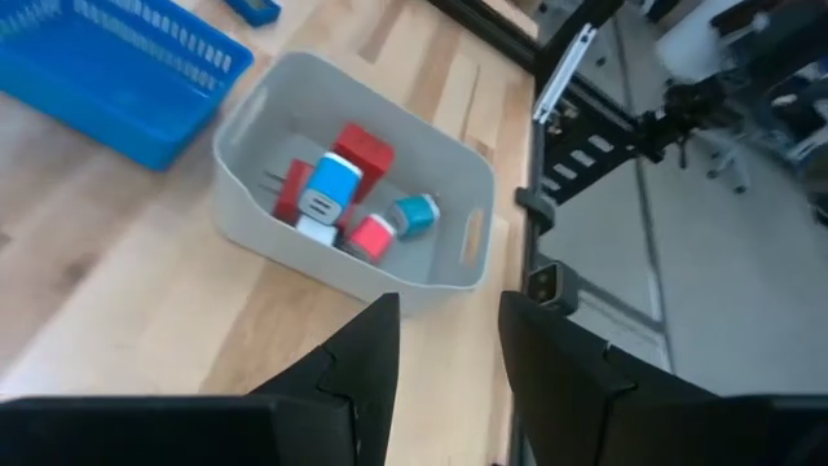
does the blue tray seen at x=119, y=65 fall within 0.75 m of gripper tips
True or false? True
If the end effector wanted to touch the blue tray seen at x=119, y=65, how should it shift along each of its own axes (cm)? It's 24.3 cm left, 7.1 cm up and 25.3 cm forward in the gripper's frame.
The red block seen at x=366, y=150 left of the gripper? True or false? True
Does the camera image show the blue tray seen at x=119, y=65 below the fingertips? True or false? False.
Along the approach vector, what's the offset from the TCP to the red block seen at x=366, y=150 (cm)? Estimated 23.9 cm.
